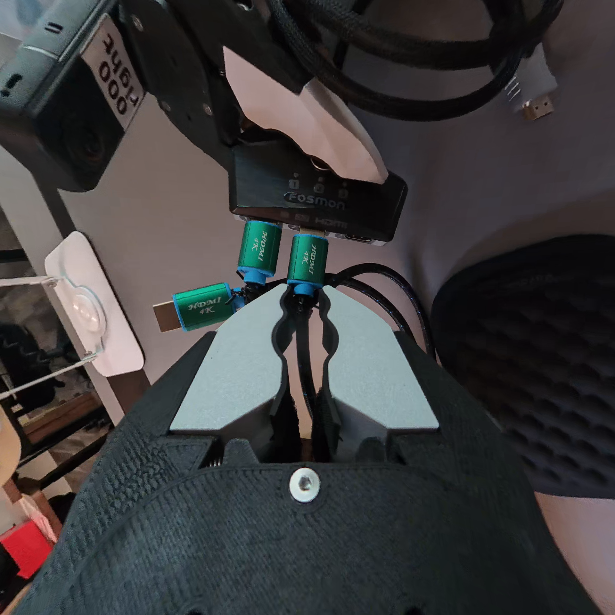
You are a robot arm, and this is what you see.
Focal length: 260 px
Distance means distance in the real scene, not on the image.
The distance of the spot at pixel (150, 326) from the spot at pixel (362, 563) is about 41.2 centimetres.
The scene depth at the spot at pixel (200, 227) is 28.2 centimetres.
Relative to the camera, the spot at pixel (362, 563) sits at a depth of 4.0 centimetres.
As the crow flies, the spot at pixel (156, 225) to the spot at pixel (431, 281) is 30.9 centimetres.
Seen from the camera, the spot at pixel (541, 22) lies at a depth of 9.8 centimetres.
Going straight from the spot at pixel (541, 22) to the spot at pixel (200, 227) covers 27.7 centimetres.
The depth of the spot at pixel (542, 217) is 16.3 centimetres.
